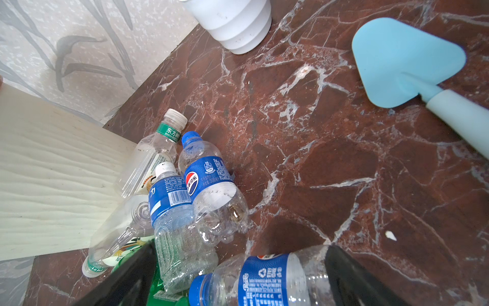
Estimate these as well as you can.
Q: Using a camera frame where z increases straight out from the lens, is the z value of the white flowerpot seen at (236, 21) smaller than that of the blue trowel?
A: no
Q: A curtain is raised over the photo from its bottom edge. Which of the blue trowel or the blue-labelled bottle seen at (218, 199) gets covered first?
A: the blue-labelled bottle
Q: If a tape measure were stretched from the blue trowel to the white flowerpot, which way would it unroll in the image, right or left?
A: left
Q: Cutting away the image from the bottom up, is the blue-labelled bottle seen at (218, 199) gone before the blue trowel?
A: yes
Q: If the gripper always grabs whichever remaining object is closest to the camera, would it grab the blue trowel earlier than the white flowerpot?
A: yes
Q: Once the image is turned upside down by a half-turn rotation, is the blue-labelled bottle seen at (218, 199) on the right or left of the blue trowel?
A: right
